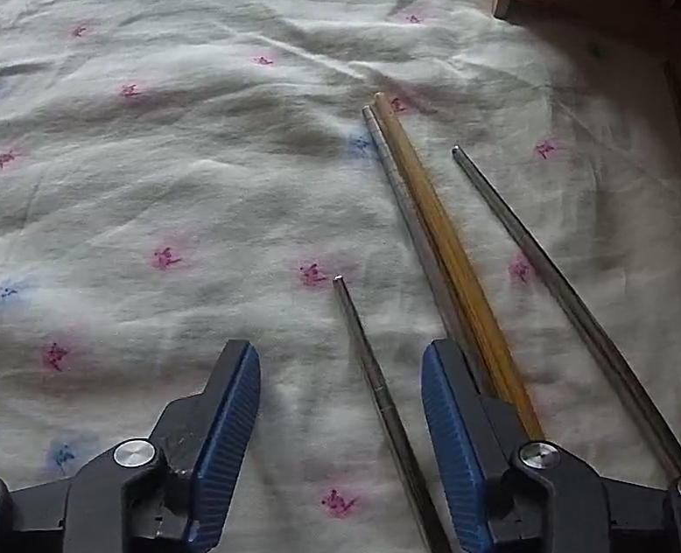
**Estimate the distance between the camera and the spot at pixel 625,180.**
Around 6.3 inches.

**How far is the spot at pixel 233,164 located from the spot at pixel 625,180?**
Around 4.9 inches.

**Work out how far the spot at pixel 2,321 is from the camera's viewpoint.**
Around 4.9 inches.

